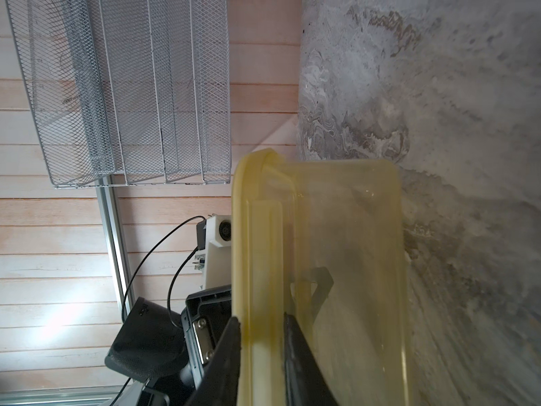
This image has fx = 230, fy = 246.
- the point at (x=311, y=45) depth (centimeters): 33
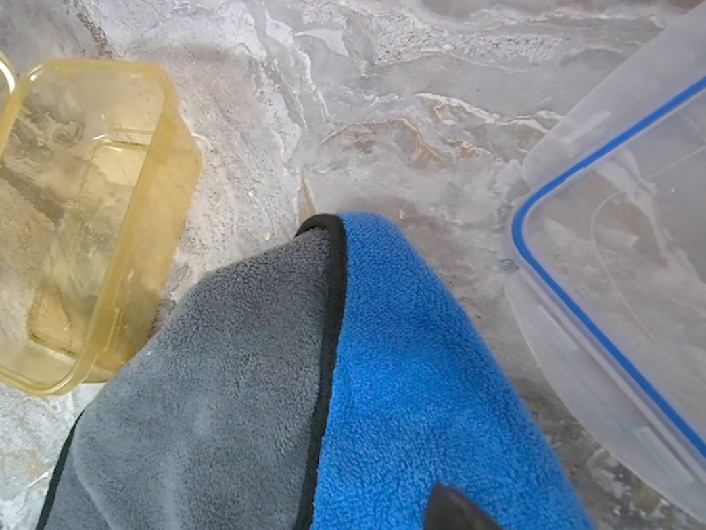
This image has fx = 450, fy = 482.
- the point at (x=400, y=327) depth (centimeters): 19
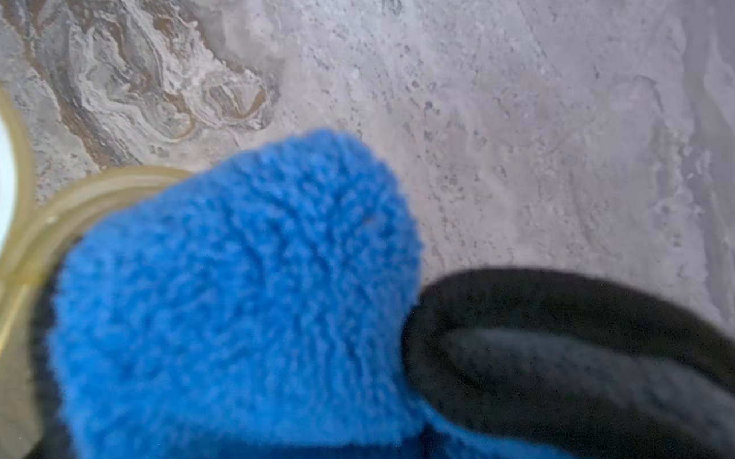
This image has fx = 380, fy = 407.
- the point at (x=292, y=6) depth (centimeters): 14
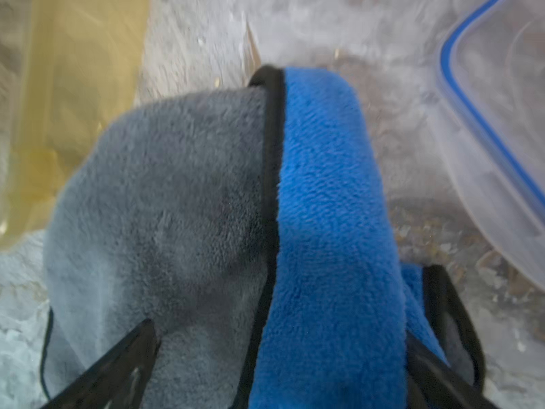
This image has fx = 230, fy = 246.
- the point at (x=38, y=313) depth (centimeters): 17
